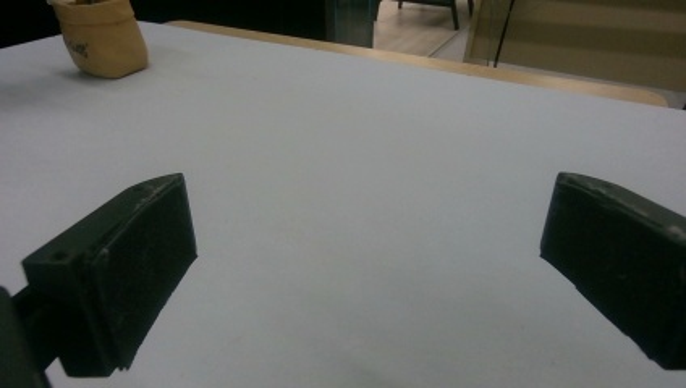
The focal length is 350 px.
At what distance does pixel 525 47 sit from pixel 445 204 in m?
1.44

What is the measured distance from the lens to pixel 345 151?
0.904 ft

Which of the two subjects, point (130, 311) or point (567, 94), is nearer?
point (130, 311)

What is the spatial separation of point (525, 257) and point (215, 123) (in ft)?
0.87

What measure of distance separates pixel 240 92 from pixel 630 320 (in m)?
0.36

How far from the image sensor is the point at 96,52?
37.9cm

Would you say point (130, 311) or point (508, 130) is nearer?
point (130, 311)

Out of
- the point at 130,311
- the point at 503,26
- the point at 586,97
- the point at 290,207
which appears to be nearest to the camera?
the point at 130,311

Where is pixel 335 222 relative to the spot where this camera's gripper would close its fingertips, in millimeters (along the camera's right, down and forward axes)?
(-13, 11, 101)

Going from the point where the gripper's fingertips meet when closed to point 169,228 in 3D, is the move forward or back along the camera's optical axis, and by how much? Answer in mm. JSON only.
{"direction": "back", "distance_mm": 37}

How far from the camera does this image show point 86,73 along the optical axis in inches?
16.39

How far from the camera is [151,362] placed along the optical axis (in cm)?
14.9

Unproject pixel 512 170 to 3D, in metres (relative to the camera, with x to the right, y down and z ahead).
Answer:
(0.121, -0.017, 0.250)

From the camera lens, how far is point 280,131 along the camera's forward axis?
0.30 m

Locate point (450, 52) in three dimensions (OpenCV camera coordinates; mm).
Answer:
(812, -1062, 2633)

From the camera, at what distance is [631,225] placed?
6.6 cm

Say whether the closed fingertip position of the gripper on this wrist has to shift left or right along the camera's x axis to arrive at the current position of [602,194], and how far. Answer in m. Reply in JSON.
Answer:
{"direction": "right", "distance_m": 0.046}

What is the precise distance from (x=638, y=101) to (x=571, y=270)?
0.42 metres

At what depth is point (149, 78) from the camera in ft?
1.32

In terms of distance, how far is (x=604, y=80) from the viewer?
1304 millimetres

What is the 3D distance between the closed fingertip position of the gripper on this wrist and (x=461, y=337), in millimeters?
83

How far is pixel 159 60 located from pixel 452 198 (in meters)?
0.42

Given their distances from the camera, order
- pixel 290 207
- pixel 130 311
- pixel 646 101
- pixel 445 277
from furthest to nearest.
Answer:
1. pixel 646 101
2. pixel 290 207
3. pixel 445 277
4. pixel 130 311

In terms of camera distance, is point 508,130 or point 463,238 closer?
point 463,238

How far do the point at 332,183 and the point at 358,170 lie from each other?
23 millimetres

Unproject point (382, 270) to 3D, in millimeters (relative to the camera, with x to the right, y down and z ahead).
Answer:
(21, 40, 184)

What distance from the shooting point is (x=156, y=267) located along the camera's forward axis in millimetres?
71
